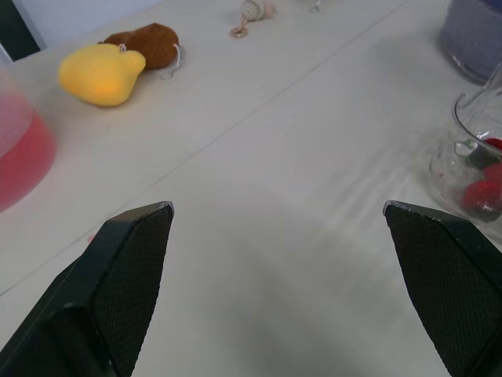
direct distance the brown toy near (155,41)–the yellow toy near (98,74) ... 10 cm.
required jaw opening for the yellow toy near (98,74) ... 9 cm.
